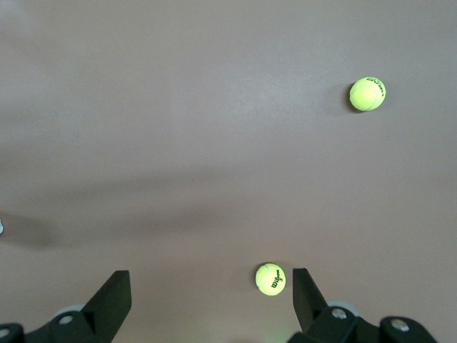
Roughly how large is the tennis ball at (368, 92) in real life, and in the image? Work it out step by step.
Real size ≈ 6.4 cm
Edges: (368, 77), (368, 110)
Size in the image = 110 − 77 = 33 px
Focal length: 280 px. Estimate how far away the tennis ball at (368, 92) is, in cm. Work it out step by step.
Depth = focal length × real size ÷ size in the image = 280 × 6.4 ÷ 33 = 54.3 cm
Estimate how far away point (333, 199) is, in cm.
63.6
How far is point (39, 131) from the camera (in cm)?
61.5
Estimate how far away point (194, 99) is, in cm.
60.2
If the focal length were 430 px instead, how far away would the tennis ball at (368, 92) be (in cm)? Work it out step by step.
Depth = focal length × real size ÷ size in the image = 430 × 6.4 ÷ 33 = 83.4 cm
